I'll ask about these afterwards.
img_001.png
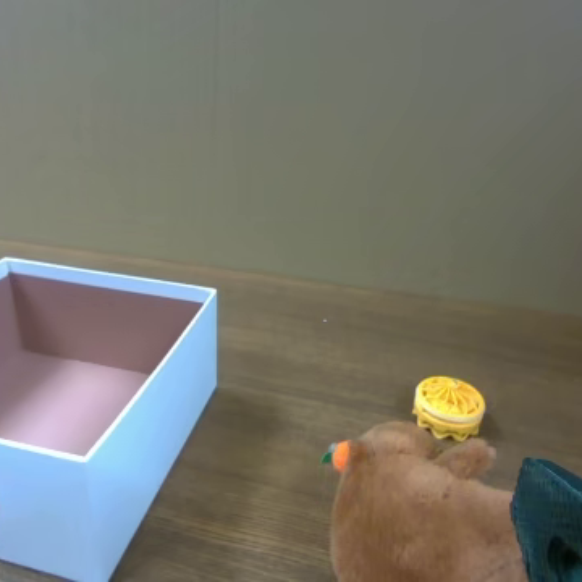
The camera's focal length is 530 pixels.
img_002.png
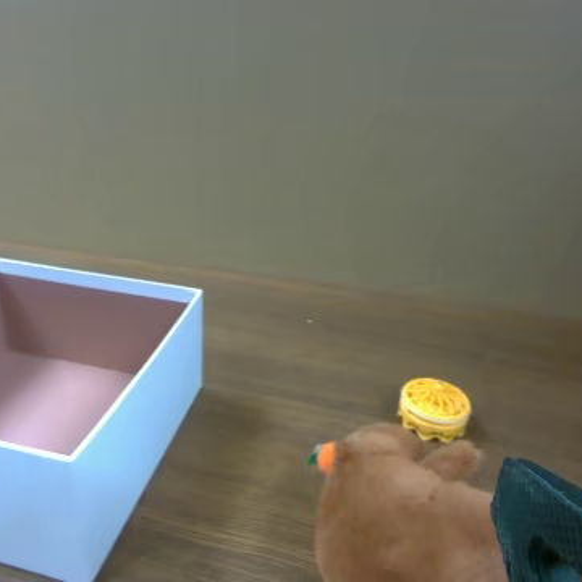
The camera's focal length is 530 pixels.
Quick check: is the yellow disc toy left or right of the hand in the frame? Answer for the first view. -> right
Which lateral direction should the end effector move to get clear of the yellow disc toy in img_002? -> left
